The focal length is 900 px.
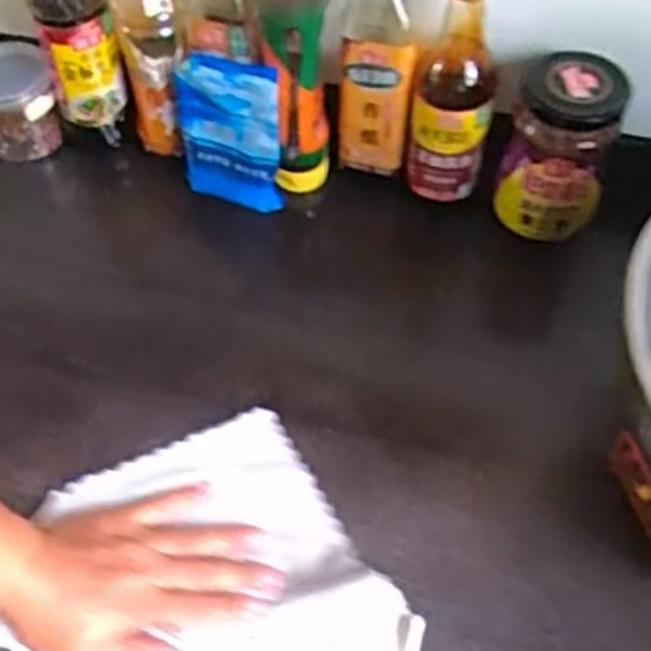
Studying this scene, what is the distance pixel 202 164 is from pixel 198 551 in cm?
36.7

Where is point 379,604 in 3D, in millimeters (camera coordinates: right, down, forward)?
(37, 192, 623)

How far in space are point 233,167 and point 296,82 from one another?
11.6 centimetres

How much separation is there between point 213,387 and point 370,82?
0.955 feet

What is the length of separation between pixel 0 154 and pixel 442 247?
1.481 ft

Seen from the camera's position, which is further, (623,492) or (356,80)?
(356,80)

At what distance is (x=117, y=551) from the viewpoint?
0.630 m

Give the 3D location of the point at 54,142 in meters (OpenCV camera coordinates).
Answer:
(-0.277, -0.187, 0.900)

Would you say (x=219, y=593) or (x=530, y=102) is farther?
(x=530, y=102)

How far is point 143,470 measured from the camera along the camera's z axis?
27.25 inches

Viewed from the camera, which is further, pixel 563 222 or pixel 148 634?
pixel 563 222

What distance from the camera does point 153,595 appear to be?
620 mm

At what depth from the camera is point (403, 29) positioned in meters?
0.726

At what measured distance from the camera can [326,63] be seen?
789 mm

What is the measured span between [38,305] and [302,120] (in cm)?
28.5

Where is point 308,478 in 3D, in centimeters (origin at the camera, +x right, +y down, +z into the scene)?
(-1.3, 11.8, 69.2)

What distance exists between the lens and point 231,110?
2.570ft

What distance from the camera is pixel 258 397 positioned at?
0.737m

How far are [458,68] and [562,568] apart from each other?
389mm

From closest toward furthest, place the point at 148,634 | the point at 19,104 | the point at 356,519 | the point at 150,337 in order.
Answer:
the point at 148,634, the point at 356,519, the point at 150,337, the point at 19,104

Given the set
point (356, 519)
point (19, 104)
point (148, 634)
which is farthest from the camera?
point (19, 104)

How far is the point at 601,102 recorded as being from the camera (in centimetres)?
70.1

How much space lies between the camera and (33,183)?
0.885 m
